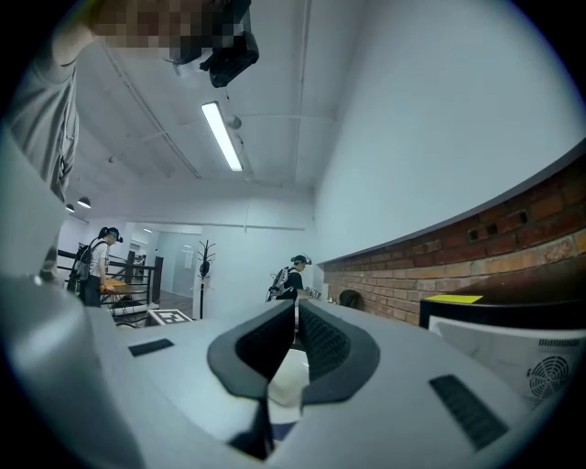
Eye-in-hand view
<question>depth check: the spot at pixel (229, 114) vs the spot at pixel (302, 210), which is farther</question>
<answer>The spot at pixel (302, 210).</answer>
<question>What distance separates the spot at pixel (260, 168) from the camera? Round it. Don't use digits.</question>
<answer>Two hundred sixty-three centimetres.</answer>
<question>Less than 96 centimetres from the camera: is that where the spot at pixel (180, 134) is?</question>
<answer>No.</answer>
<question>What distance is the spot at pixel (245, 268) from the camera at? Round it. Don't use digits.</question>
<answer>Two hundred sixty-five centimetres.</answer>
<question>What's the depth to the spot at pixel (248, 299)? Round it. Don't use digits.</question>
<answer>Two hundred fifty centimetres.</answer>
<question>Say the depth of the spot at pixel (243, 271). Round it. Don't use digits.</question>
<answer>Two hundred sixty-four centimetres.</answer>
